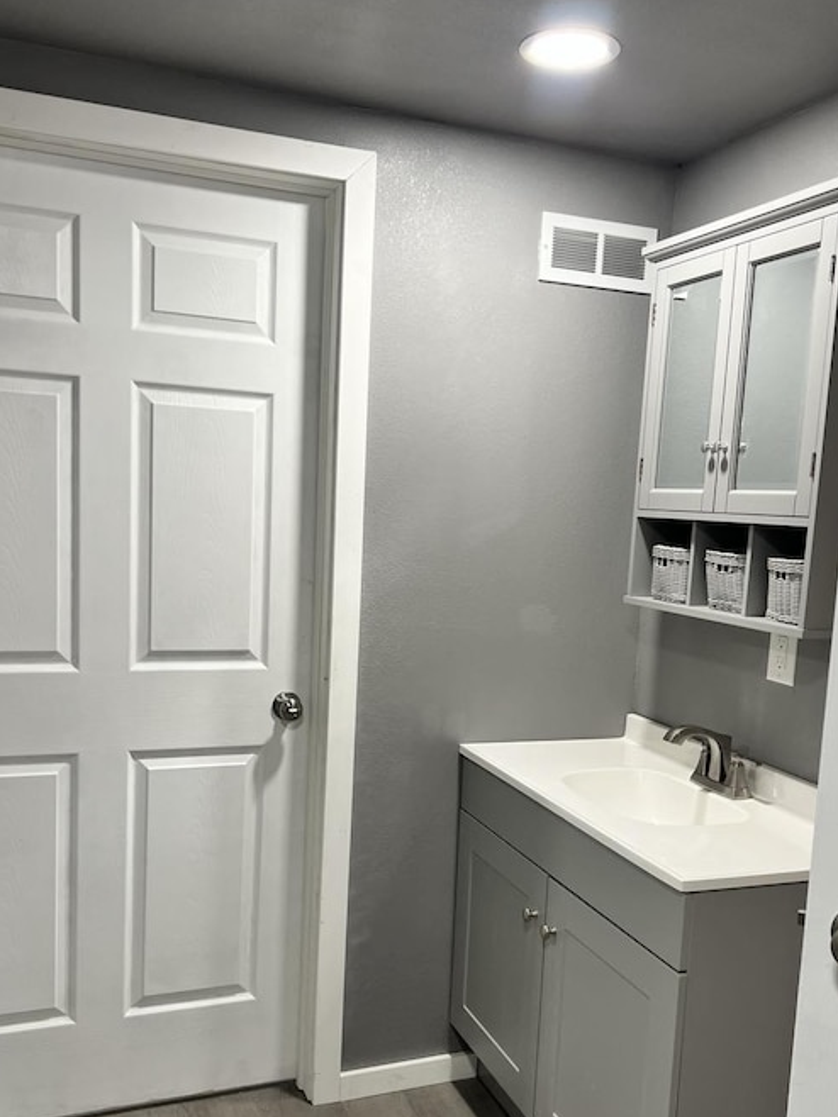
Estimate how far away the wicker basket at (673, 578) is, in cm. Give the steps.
Edge pixels: (670, 545), (670, 603)
Real size ≈ 12.8 cm
Size in pixels = 603 - 545 = 58 px
Focal length ≈ 1120 px
Depth = focal length * real size / size in pixels = 1120 * 12.8 / 58 = 247.2 cm
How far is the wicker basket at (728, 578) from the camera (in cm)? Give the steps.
Edge pixels: (726, 551), (722, 611)
Real size ≈ 12.2 cm
Size in pixels = sqrt((726 - 722)^2 + (611 - 551)^2) = 60 px
Depth = focal length * real size / size in pixels = 1120 * 12.2 / 60 = 227.7 cm
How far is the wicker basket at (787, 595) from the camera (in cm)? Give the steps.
Edge pixels: (786, 557), (782, 623)
Real size ≈ 12.2 cm
Size in pixels = sqrt((786 - 782)^2 + (623 - 557)^2) = 66 px
Depth = focal length * real size / size in pixels = 1120 * 12.2 / 66 = 207.0 cm
